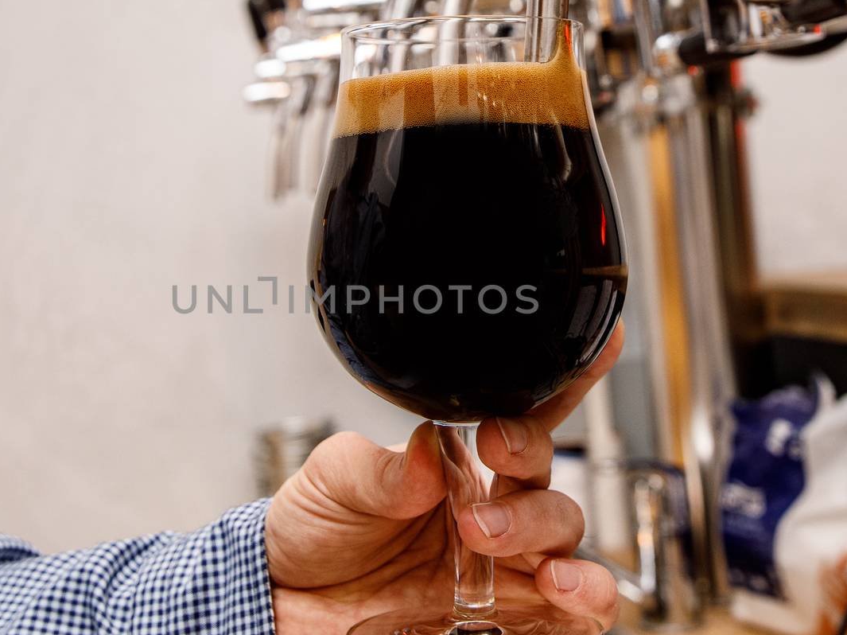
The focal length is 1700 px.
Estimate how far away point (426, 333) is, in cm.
47.8
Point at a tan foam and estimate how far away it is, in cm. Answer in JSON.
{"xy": [467, 95], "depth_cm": 48.5}
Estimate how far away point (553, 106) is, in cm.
49.3
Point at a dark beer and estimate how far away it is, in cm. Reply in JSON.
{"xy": [464, 242], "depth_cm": 47.3}
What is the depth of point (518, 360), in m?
0.48
